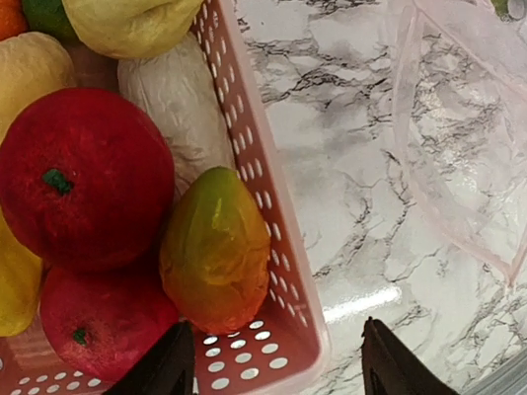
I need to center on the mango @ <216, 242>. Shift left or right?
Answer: I'm going with left.
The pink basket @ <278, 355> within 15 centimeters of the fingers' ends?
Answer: Yes
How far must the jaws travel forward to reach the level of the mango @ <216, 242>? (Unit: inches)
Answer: Approximately 1.1 inches.
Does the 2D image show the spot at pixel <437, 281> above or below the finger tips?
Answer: The spot at pixel <437, 281> appears above the finger tips in the 2D image.
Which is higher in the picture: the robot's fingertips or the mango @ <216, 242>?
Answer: The mango @ <216, 242> is higher in the picture.
